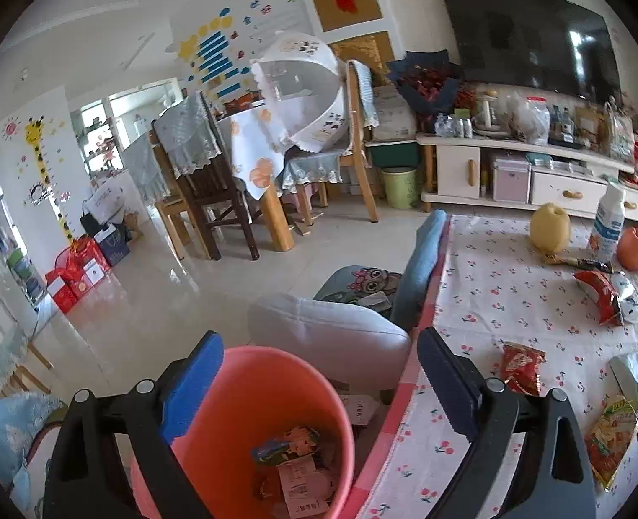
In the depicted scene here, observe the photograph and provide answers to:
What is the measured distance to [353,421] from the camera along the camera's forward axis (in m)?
0.33

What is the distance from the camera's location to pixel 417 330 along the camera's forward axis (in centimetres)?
27.5

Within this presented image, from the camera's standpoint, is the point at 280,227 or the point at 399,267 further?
the point at 280,227

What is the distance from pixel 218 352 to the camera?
10.0 cm

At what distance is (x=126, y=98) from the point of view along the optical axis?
268.9 centimetres

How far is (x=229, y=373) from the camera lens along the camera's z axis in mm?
240

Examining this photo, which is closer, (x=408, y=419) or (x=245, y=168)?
(x=408, y=419)

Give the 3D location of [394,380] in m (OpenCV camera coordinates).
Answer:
(0.092, 0.148, 0.279)

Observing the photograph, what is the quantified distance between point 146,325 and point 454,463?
59.34 inches

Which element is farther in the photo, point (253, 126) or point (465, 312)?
point (253, 126)

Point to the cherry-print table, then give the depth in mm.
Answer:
(483,298), 276 mm

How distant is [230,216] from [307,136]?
814 mm

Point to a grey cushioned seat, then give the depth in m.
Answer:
(327, 331), 0.308 m

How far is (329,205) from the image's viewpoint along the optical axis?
71.03 inches

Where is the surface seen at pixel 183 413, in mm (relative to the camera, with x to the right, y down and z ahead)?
(-45, 51, 65)

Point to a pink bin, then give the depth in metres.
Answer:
(256, 411), 0.267 metres

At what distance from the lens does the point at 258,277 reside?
1275 millimetres

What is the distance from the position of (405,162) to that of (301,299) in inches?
50.78

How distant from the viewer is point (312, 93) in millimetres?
1178

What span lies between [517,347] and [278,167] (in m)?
1.18
